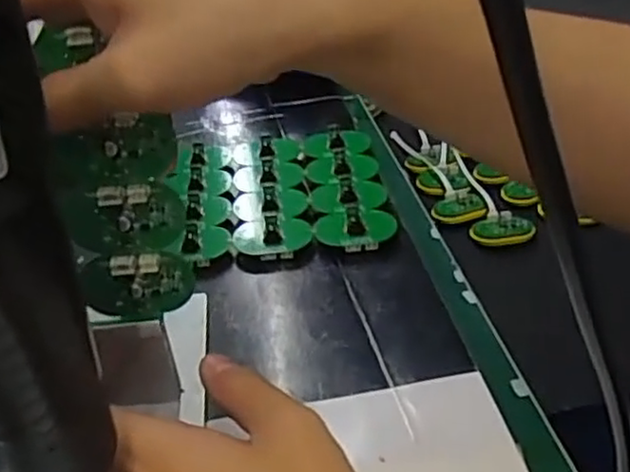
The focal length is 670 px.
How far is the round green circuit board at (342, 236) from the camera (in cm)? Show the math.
Edges: (314, 234), (398, 227)
Actual span ≈ 5.5 cm
Apparent span = √((398 - 314)² + (234 - 227)²) = 84 px
Distance from the camera = focal length × actual span / apparent span = 670 × 5.5 / 84 = 43.9 cm
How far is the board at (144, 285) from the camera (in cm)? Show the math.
Edges: (80, 283), (195, 283)
Actual span ≈ 5.3 cm
Apparent span = 195 - 80 = 115 px
Distance from the camera = focal length × actual span / apparent span = 670 × 5.3 / 115 = 30.9 cm
